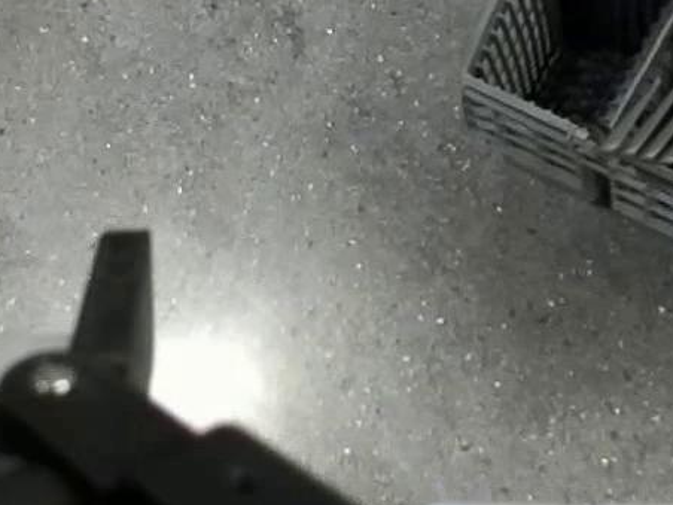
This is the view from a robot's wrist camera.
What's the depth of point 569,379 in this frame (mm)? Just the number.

502

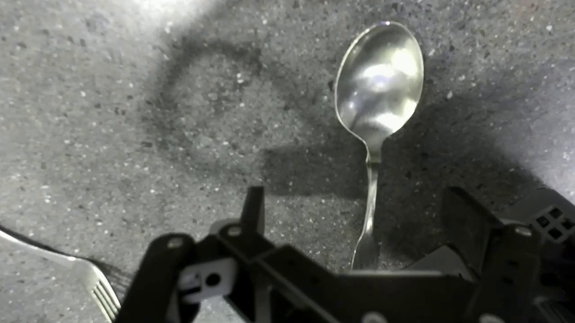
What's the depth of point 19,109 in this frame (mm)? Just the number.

164

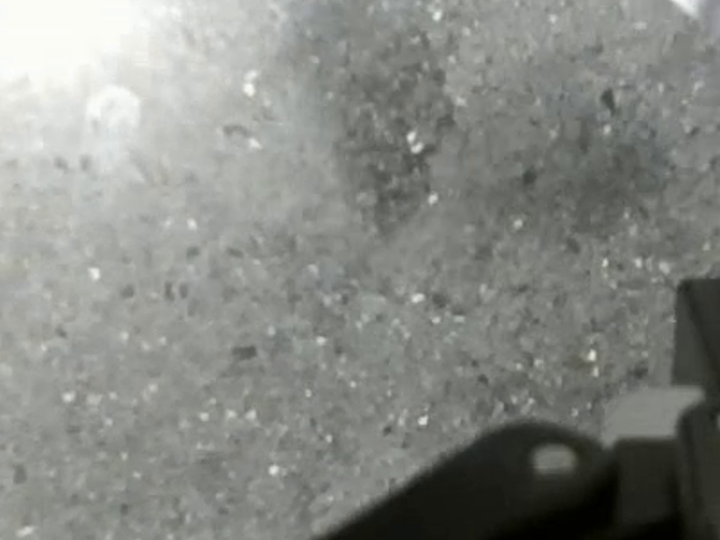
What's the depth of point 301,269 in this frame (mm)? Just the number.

299

